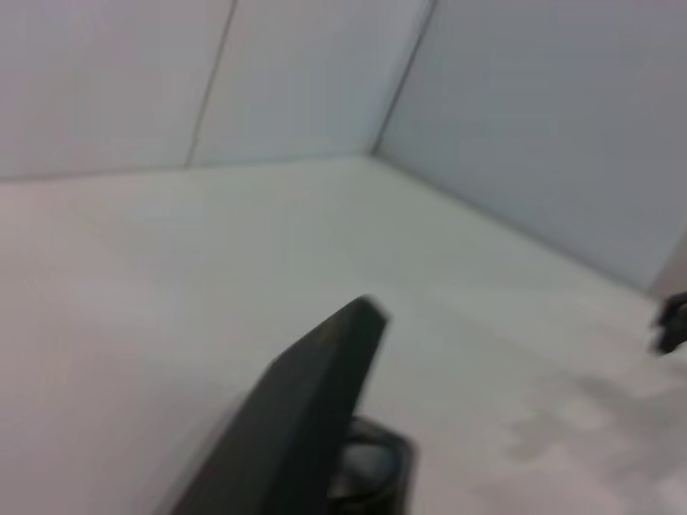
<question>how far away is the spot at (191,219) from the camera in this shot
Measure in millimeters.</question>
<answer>Approximately 479mm.</answer>
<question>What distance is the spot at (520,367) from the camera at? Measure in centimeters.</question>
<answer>Somewhere near 47.6cm.</answer>
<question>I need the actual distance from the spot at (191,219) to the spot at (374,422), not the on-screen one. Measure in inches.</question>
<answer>Just about 8.5in.</answer>
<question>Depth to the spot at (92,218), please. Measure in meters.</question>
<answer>0.423m or so.</answer>
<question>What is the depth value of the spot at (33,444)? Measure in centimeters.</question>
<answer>Close to 24.9cm.</answer>
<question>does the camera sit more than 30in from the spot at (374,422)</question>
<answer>Nope</answer>
